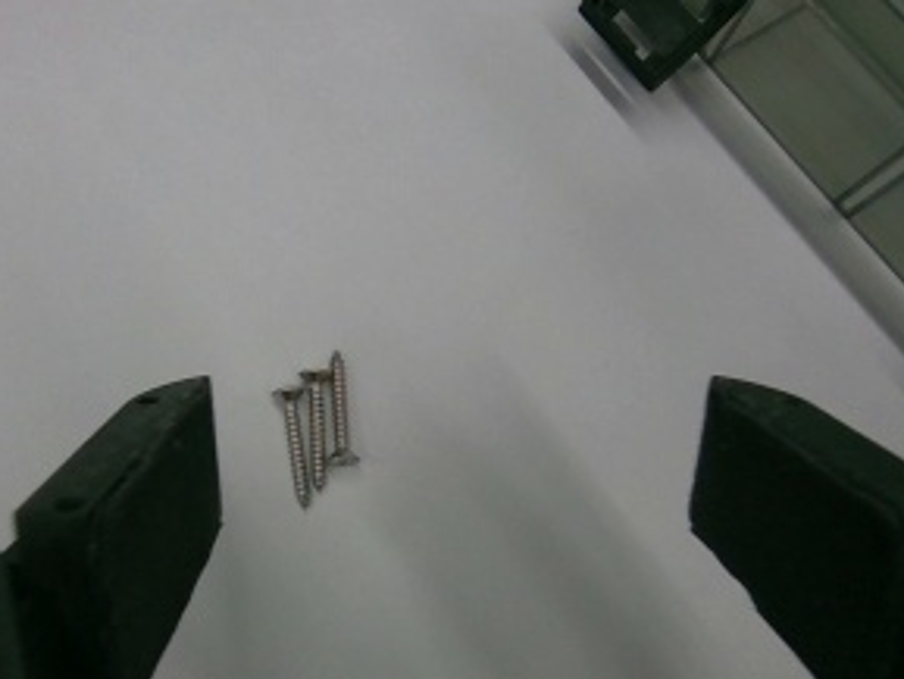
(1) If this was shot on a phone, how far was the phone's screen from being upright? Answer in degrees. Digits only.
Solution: 72
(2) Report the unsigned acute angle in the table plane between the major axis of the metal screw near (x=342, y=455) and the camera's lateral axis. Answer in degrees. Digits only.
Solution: 90
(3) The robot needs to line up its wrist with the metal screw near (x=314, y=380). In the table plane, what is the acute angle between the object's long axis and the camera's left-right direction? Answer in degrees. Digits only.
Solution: 89
